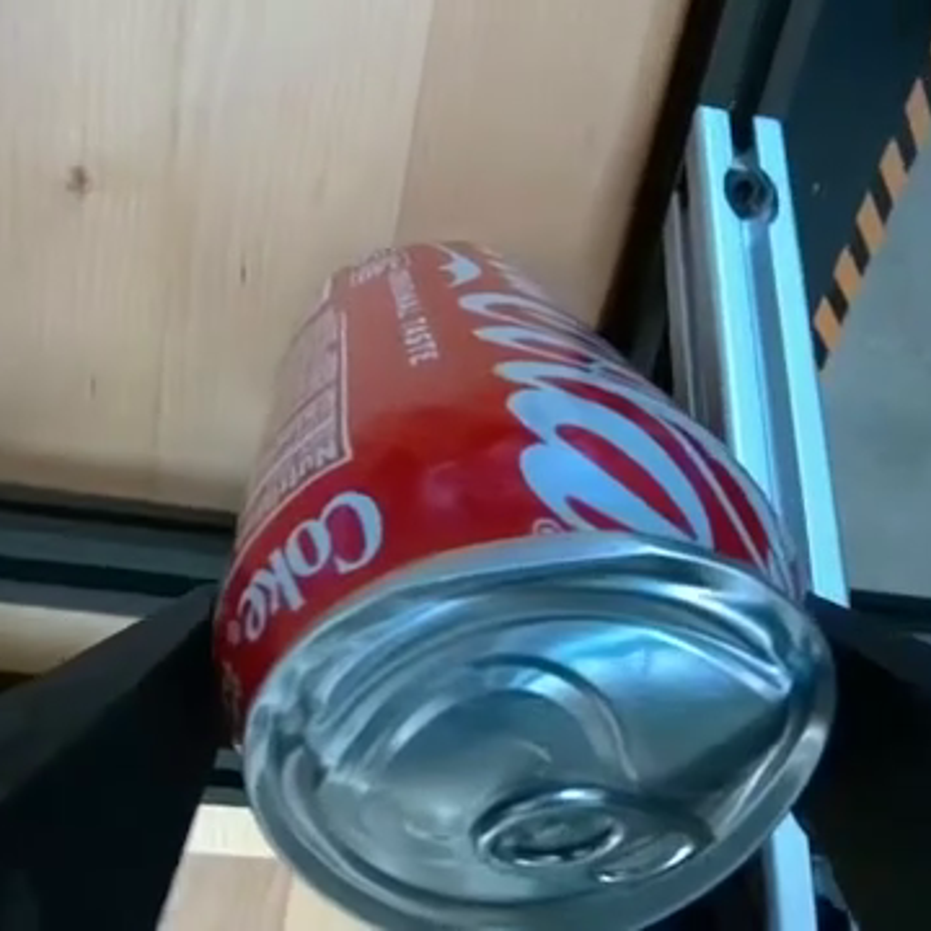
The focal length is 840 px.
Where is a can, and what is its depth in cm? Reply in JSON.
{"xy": [526, 663], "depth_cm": 7.8}
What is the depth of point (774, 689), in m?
0.080
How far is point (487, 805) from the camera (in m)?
0.084
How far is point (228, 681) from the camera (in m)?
0.087
